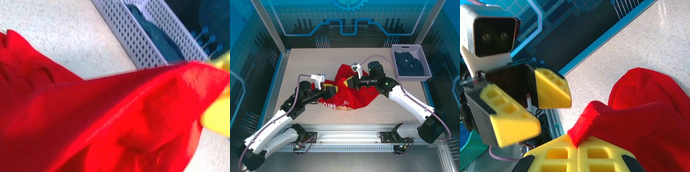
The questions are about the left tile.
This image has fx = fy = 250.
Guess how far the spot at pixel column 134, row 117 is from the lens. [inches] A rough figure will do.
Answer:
5
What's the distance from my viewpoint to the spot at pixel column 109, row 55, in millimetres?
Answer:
628
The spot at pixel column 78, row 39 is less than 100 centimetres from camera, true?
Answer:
yes
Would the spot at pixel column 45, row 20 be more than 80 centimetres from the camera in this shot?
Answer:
no
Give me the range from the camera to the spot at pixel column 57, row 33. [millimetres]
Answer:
571
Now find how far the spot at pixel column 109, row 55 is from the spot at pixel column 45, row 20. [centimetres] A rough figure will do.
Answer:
17
